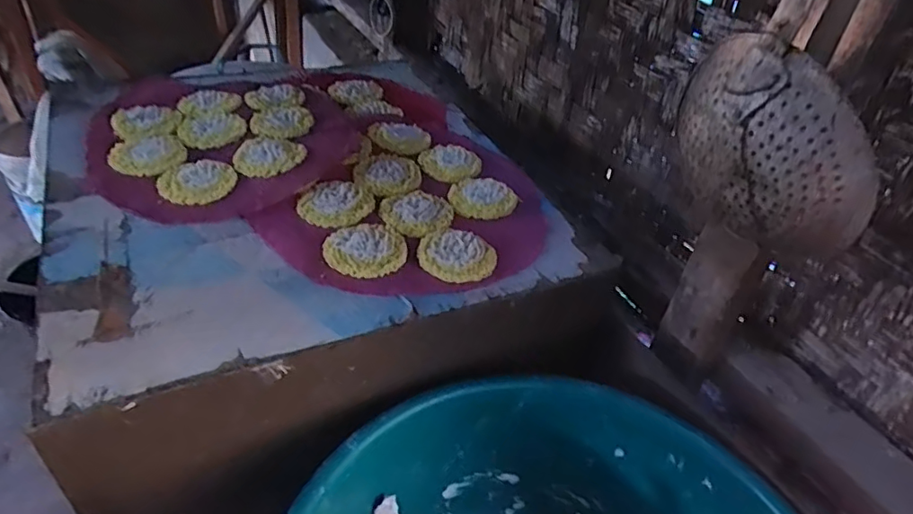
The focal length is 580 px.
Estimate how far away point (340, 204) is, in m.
0.635
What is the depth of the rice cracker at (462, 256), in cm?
58.9
